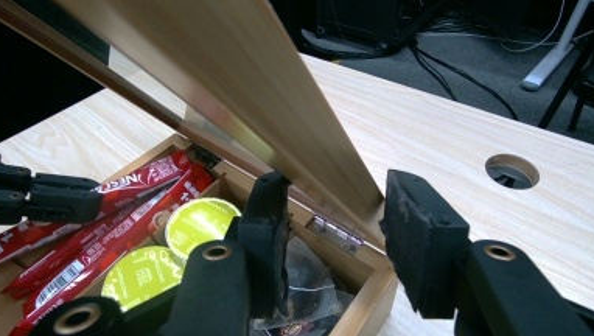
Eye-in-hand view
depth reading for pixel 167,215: 24.4 centimetres
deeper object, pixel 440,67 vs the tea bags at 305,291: Pixel 440,67
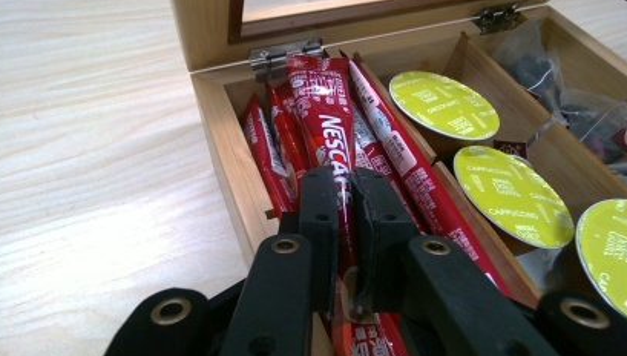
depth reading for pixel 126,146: 21.3 centimetres
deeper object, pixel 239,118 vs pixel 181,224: Pixel 181,224
